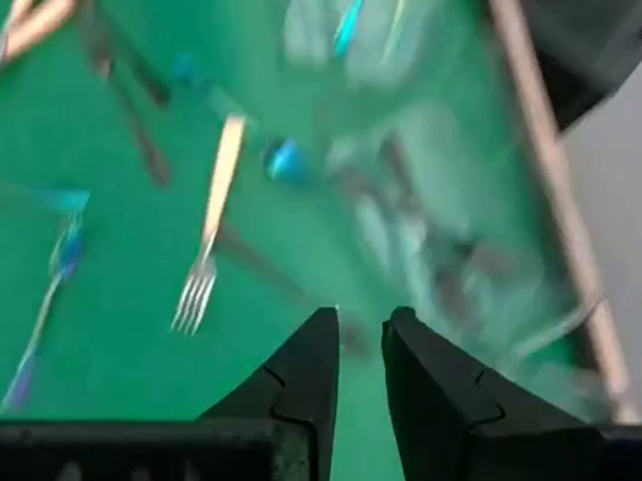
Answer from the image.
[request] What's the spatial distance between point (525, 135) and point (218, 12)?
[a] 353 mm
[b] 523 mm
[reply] a
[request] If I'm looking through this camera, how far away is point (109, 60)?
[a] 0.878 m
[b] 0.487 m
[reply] b
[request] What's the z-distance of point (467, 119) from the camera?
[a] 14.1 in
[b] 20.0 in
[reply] b
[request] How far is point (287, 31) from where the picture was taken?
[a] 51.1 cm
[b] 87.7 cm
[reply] a
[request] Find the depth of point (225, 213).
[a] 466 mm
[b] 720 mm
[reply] a
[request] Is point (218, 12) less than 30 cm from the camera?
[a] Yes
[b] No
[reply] b
